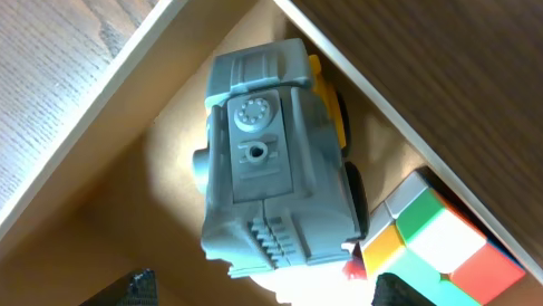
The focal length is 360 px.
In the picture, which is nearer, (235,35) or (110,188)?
(235,35)

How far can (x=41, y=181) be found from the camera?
0.392 ft

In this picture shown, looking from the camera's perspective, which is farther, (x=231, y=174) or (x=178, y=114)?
(x=178, y=114)

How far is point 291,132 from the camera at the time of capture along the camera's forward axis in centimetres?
11.7

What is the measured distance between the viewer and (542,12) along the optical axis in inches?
6.99

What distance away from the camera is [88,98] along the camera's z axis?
102mm

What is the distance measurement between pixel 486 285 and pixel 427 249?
0.034 metres

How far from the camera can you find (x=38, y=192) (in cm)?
12.6

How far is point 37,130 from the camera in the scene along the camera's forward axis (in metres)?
0.222

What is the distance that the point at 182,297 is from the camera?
0.810 feet

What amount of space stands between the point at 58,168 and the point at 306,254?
0.298 ft

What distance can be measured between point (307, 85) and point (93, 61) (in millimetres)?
141

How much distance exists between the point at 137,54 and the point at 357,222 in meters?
0.083

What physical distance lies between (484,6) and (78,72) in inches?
8.62

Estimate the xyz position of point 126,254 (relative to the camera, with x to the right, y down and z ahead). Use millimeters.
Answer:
(-98, 68, 238)

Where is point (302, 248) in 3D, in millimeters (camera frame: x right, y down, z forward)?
(10, 31, 118)

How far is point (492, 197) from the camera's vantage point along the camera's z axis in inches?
8.12

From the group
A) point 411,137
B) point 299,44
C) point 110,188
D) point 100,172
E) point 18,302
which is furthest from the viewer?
point 110,188

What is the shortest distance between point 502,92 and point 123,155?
21.3cm

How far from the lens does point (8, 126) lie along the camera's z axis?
22.3 centimetres

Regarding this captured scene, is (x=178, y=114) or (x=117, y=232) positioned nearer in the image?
(x=178, y=114)

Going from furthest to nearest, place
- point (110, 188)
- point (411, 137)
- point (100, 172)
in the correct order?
1. point (110, 188)
2. point (100, 172)
3. point (411, 137)

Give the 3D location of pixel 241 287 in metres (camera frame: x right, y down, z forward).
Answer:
(-0.020, 0.090, 0.240)
